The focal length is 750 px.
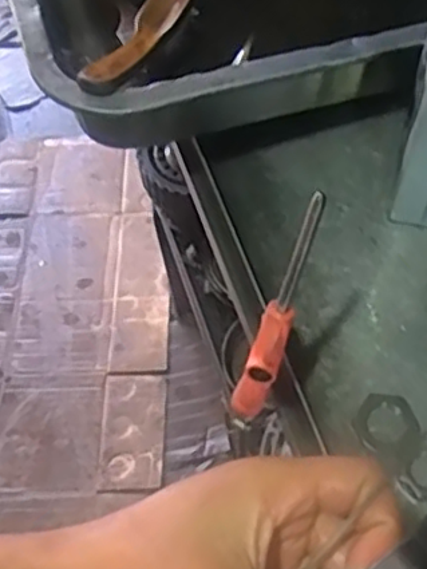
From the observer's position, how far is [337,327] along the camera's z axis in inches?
23.42

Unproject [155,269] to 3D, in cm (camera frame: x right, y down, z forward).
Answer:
(-11.9, -3.1, 157.2)

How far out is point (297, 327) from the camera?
597mm

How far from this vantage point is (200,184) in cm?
67.4

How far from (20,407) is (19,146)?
2.054 ft

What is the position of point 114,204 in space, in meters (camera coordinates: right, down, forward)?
(-0.219, -0.179, 1.686)

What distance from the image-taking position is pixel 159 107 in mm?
568

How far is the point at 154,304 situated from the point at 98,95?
979 millimetres

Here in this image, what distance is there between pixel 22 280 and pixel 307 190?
3.490ft

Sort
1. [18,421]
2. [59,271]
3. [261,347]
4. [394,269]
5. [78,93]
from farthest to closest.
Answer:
[59,271]
[18,421]
[394,269]
[78,93]
[261,347]

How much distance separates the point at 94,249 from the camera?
1.654 m

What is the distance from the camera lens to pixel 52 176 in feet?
5.655

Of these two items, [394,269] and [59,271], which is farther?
[59,271]

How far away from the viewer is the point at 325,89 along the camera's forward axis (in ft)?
2.083

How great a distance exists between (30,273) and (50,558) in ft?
4.563

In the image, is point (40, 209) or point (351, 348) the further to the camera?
point (40, 209)

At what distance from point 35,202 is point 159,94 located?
3.906 ft

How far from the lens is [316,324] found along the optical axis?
0.594 meters

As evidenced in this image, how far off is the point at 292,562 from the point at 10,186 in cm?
153.0

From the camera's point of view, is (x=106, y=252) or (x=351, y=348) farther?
(x=106, y=252)

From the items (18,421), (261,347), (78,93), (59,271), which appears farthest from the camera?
(59,271)

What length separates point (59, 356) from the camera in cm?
151.4

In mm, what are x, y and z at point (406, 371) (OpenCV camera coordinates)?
(149, 67, 577)
